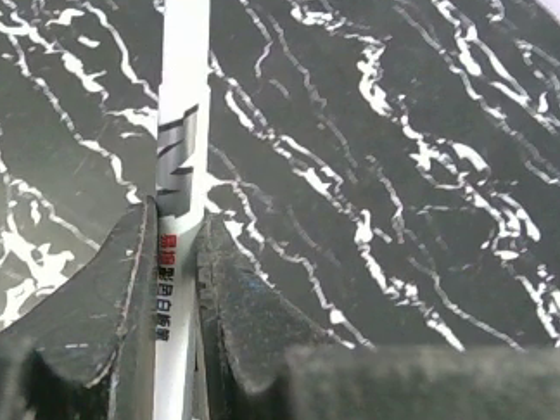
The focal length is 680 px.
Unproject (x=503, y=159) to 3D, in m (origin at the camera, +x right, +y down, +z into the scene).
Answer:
(0.149, -0.035, 0.480)

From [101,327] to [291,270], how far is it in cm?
27.7

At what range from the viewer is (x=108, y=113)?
350 millimetres

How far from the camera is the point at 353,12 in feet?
1.584

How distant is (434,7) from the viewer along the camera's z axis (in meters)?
0.530

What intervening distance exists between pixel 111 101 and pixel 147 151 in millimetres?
35

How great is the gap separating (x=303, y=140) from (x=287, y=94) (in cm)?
3.4

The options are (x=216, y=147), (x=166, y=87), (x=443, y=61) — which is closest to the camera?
(x=166, y=87)

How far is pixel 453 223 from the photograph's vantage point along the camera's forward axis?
42.8 centimetres

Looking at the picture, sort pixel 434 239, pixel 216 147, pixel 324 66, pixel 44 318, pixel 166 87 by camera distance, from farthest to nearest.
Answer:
pixel 324 66 > pixel 434 239 > pixel 216 147 > pixel 166 87 > pixel 44 318

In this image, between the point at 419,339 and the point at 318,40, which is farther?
the point at 318,40

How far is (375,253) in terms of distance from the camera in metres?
0.390

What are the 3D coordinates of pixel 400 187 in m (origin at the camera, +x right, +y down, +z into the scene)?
(0.071, -0.014, 0.423)

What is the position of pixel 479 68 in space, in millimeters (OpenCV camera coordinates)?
(147, -106, 519)

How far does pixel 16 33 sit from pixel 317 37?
0.656 feet

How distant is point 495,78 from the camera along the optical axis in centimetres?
52.1

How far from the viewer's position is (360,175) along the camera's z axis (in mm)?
412

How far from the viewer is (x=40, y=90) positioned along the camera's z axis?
0.337m

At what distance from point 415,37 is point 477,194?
128 mm

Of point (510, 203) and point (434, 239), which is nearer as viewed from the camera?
point (434, 239)

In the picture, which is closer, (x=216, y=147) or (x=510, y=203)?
(x=216, y=147)

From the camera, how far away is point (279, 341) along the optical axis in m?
0.084

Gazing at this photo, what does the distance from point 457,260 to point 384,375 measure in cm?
39.5
